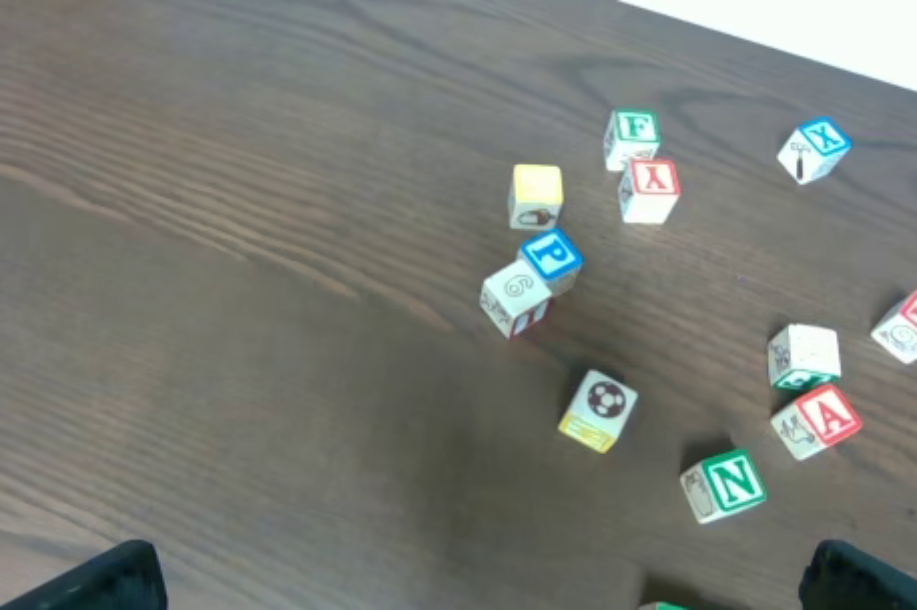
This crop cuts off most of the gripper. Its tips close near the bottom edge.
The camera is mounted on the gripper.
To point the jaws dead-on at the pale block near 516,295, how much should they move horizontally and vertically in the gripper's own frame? Right by 0.02 m / down by 0.07 m.
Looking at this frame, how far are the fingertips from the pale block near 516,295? 0.29 m.
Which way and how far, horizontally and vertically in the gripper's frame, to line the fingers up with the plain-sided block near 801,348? Right by 0.19 m / down by 0.10 m.
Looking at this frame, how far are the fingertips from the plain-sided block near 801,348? 0.35 m.
